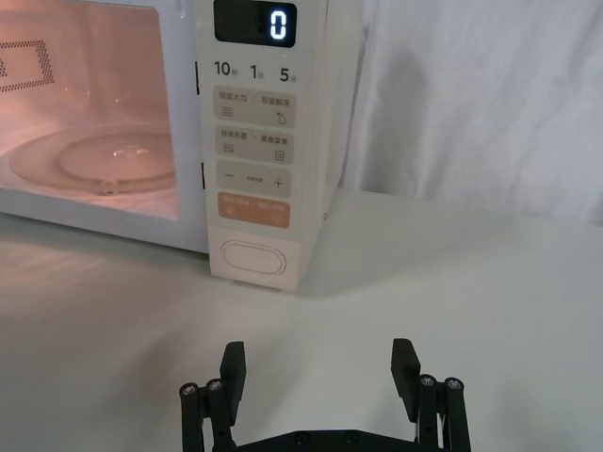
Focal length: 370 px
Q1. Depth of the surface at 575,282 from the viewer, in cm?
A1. Roughly 39.2cm.

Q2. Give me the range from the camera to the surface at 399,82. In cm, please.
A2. The surface at 399,82 sits about 54.1cm away.

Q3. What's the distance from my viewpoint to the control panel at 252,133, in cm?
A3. The control panel at 252,133 sits about 26.0cm away.

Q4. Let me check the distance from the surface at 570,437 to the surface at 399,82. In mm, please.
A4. Roughly 463mm.

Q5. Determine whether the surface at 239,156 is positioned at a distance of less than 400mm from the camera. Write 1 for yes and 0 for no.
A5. 1

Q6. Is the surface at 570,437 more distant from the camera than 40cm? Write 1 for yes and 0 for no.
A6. 0

